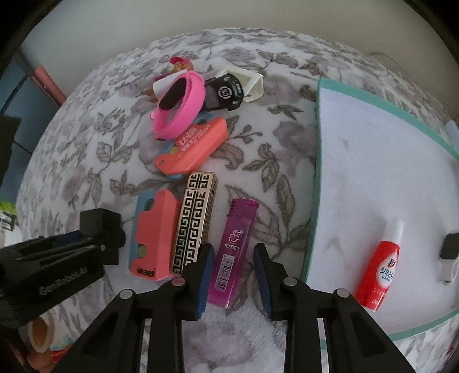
[request] How far are the purple lighter at (234, 252) and the gold-patterned lighter at (195, 227) from each other in mm? A rough figure will do.
[reply] I get 33 millimeters.
[request] How wide do my fingers need to spread to hold the purple lighter at (234, 252) in mm? A rough figure will do.
[reply] I'd estimate 19 millimeters.
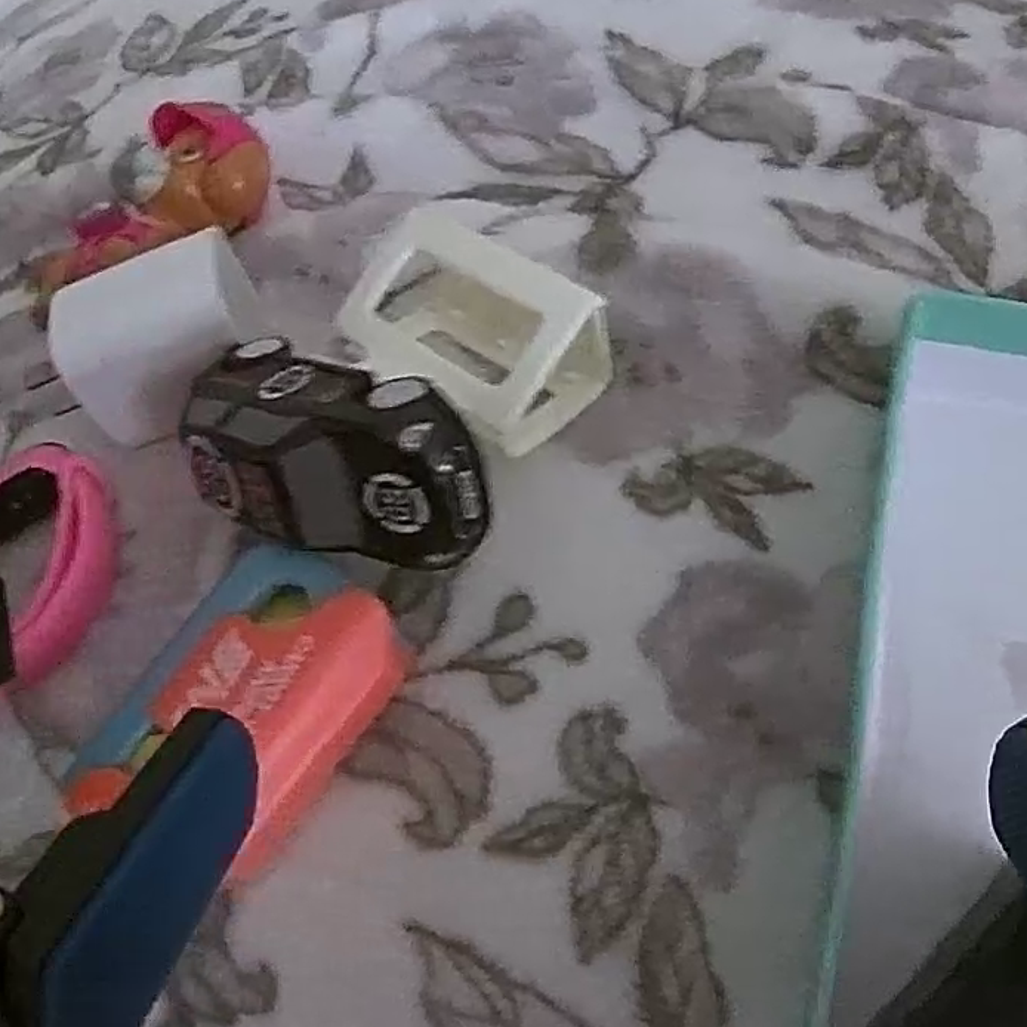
[request] How far are the white charger at (147, 336) and the black toy car at (332, 462) from each other in mm? A rough figure will do.
[reply] I get 60 millimeters.
[request] How wide do my fingers need to spread to hold the black toy car in mm? A rough figure will do.
[reply] I'd estimate 34 millimeters.
